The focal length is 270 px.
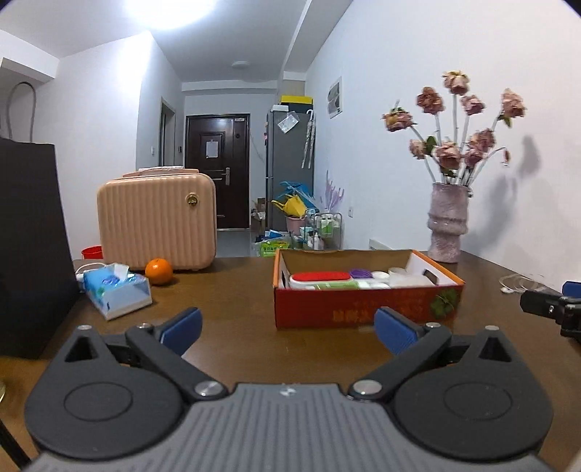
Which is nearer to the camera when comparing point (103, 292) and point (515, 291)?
point (103, 292)

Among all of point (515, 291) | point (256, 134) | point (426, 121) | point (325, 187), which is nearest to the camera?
point (515, 291)

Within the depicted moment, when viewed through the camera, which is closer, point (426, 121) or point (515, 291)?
point (515, 291)

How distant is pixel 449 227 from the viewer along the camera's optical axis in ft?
2.270

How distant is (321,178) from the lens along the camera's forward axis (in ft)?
9.357

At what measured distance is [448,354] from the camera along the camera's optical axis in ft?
0.259

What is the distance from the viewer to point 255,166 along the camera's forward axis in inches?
185.58

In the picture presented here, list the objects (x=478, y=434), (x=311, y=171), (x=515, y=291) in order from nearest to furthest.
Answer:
(x=478, y=434) → (x=515, y=291) → (x=311, y=171)

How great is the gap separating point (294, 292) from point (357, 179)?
1.719m

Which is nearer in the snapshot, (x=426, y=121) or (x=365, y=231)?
(x=426, y=121)

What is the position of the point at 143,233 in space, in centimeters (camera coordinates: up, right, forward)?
(2.2, -34.2, 57.2)

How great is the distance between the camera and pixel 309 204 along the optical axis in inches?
106.31

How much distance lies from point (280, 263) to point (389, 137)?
4.184 feet

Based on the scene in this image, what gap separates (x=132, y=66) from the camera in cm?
209.3

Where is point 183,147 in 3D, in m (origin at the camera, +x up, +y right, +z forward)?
(1.690, -1.871, 4.350)

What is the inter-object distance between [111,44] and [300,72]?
2.610 meters

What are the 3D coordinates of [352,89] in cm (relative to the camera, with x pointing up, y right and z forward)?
(122.0, 50.1, 187.1)

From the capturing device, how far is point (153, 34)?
6.933 ft

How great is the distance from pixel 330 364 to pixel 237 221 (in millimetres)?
4721

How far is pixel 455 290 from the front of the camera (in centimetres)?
39.1

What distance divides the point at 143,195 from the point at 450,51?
124.2cm

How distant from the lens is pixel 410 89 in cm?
112.9

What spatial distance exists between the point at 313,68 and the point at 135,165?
241.8cm
